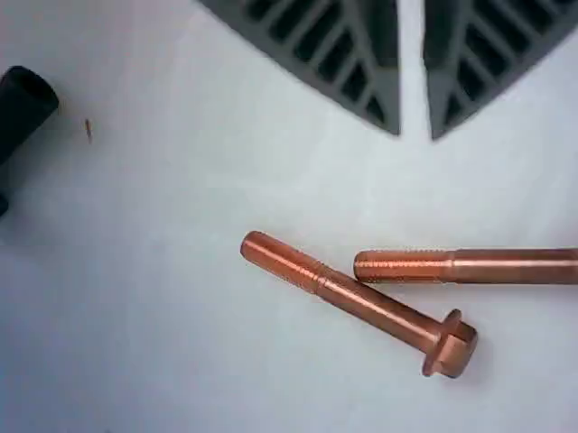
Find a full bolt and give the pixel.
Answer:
(357, 302)

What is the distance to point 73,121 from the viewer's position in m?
0.230

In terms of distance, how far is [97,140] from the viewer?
0.762 ft

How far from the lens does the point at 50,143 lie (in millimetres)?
228
